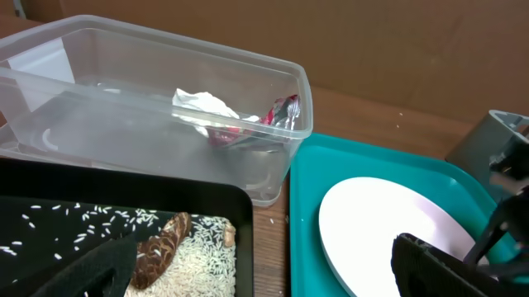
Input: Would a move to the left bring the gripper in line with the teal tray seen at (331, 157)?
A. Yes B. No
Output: B. No
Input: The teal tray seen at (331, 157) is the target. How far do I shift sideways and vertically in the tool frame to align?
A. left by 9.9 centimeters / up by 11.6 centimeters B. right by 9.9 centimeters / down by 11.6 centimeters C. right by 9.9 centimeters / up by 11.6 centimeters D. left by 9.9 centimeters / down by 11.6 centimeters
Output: B. right by 9.9 centimeters / down by 11.6 centimeters
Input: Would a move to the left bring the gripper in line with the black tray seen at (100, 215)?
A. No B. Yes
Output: B. Yes
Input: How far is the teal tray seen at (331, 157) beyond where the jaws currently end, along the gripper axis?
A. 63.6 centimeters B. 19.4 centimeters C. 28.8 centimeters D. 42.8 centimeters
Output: C. 28.8 centimeters
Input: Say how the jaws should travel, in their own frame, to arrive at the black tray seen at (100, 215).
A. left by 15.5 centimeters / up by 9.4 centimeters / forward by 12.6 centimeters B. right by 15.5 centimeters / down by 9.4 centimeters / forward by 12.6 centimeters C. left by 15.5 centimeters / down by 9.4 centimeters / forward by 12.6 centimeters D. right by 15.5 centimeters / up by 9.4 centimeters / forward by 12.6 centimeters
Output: C. left by 15.5 centimeters / down by 9.4 centimeters / forward by 12.6 centimeters
